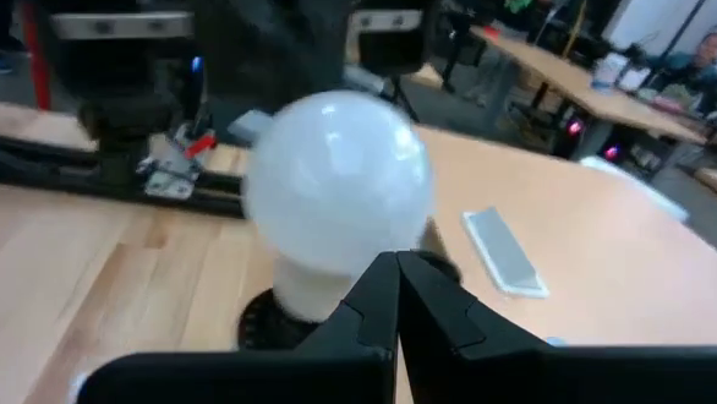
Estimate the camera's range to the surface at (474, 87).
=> 374.2 cm from the camera.
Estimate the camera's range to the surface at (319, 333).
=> 6.4 cm from the camera.
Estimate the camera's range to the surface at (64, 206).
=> 45.3 cm from the camera.
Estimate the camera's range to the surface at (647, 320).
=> 57.7 cm from the camera.
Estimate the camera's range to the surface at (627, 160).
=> 277.8 cm from the camera.
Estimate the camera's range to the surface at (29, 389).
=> 29.9 cm from the camera.
